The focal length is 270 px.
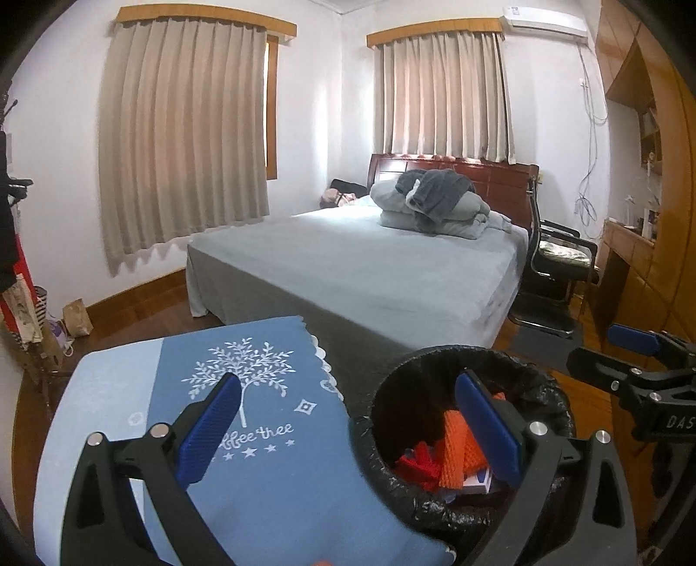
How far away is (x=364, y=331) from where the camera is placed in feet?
2.304

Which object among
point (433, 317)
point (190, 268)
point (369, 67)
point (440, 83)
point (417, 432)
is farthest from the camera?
point (369, 67)

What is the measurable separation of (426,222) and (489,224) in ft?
2.111

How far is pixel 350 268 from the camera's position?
3.238 ft

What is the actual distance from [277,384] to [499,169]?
7.900ft

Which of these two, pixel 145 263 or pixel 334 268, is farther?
pixel 145 263

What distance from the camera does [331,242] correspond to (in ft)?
4.373

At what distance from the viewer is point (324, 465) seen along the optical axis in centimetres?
28.0

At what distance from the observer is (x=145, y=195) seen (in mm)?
1458

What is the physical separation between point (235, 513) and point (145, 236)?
207.5 cm

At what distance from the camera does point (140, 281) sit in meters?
1.681

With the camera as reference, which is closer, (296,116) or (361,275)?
(361,275)

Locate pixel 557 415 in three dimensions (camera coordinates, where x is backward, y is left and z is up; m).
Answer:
(-0.285, -0.322, -0.182)

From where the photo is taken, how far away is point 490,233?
1.591 m

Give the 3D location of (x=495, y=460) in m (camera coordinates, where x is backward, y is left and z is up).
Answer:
(-0.069, -0.051, -0.057)

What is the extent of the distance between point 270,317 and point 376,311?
1.607 ft

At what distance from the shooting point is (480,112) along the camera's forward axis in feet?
5.697

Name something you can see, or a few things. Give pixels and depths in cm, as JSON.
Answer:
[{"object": "black bag", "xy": [383, 440], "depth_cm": 35.5}, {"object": "grey bed", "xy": [370, 270], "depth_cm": 97.2}, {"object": "black chair", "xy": [553, 270], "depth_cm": 122.2}]
